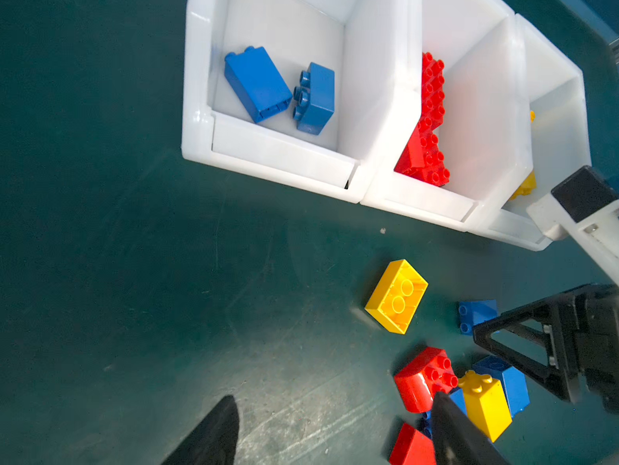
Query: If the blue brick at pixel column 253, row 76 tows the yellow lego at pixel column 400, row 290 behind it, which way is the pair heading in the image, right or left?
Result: left
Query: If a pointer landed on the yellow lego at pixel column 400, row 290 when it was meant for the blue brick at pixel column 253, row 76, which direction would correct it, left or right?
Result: left
